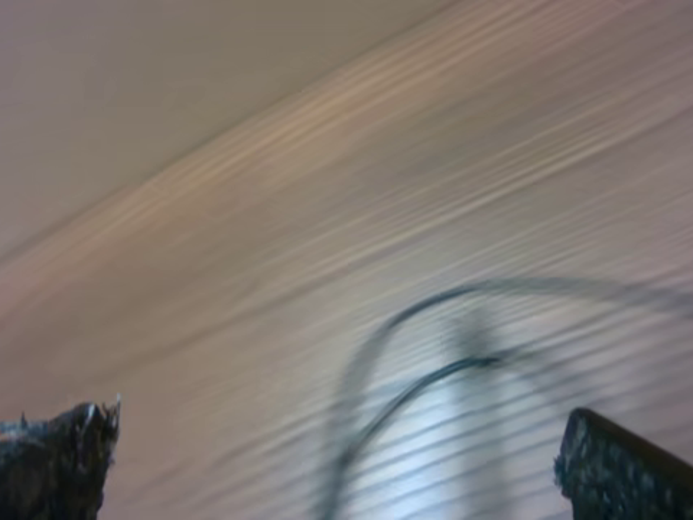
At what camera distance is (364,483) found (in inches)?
10.76

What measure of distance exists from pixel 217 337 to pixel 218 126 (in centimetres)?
18.3

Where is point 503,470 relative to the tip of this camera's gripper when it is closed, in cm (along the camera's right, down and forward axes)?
(8.4, 7.8, 15.5)

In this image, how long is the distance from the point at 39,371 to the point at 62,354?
0.093ft

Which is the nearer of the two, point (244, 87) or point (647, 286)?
point (647, 286)

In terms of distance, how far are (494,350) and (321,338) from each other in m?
0.11

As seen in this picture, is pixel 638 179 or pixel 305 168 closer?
pixel 638 179

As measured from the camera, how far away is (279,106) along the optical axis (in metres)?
0.40

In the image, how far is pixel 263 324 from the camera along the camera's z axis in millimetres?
334

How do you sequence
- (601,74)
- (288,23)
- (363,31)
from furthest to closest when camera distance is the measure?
1. (363,31)
2. (288,23)
3. (601,74)

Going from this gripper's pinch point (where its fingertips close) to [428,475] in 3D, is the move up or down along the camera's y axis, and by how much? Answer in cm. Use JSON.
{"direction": "down", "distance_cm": 8.6}

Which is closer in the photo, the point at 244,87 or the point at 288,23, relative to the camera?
the point at 288,23

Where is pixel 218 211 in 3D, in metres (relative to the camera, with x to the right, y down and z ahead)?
(-0.105, -0.040, 0.385)

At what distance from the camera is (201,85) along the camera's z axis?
14.47 inches

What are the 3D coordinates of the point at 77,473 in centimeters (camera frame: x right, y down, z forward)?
(-4.9, 3.9, 8.4)

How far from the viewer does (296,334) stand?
1.058 ft

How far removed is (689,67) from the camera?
0.28 m

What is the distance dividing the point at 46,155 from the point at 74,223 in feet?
0.29

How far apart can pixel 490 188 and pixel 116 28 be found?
0.27 metres

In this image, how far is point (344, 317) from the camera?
0.31 meters

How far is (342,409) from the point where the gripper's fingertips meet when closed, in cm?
20.6

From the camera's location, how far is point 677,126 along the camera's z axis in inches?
10.78

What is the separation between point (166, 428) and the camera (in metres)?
0.34

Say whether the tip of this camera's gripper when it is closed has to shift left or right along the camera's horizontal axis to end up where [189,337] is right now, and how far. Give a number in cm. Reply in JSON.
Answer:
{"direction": "left", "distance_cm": 11.8}

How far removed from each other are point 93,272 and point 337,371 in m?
0.26

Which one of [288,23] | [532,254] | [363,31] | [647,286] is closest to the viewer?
[647,286]

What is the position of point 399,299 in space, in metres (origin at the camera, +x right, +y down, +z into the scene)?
(0.034, 0.026, 0.303)
